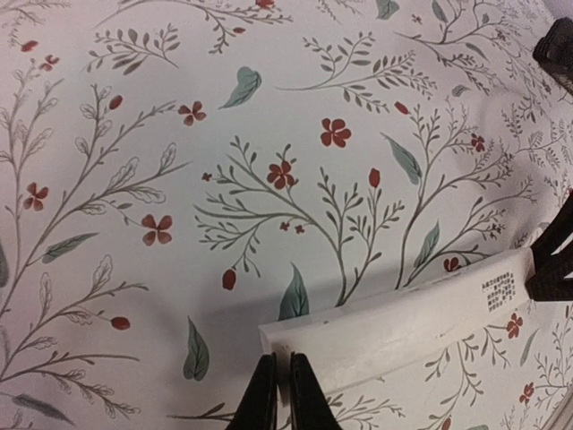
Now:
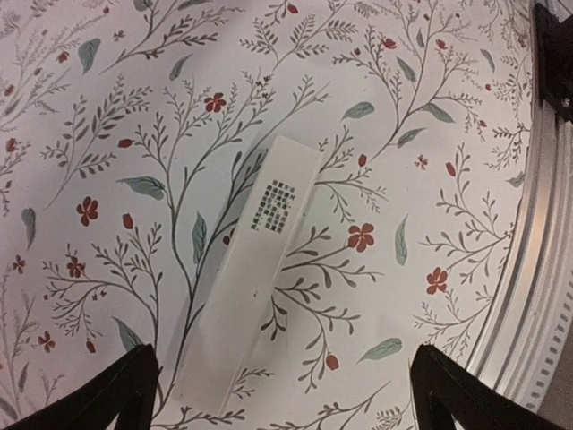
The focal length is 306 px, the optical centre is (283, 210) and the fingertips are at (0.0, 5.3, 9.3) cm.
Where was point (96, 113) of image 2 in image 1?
[382, 59]
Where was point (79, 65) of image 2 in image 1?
[374, 7]
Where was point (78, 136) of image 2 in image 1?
[355, 61]
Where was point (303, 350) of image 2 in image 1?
[437, 403]
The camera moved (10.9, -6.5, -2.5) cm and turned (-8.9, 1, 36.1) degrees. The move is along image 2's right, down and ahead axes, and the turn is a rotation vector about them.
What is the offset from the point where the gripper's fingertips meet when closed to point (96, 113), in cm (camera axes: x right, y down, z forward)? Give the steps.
Match in image 1: (382, 59)
Lens distortion: too large to triangulate
Estimated depth ≈ 17.1 cm
Right of the camera ≈ -12.5 cm
Down from the camera ≈ -6.5 cm
From the fingertips = (right, down, depth) - fingertips = (-12.5, -6.5, 17.1) - (0.0, 5.3, 9.3) = (-12.5, -11.8, 7.8) cm
Between the fingers? no
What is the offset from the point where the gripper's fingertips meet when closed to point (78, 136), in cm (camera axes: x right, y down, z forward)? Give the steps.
Match in image 1: (355, 61)
Lens distortion: too large to triangulate
Estimated depth ≈ 16.7 cm
Right of the camera ≈ -13.6 cm
Down from the camera ≈ -4.9 cm
From the fingertips = (right, down, depth) - fingertips = (-13.6, -4.9, 16.7) - (0.0, 5.3, 9.3) = (-13.6, -10.2, 7.4) cm
Between the fingers? no
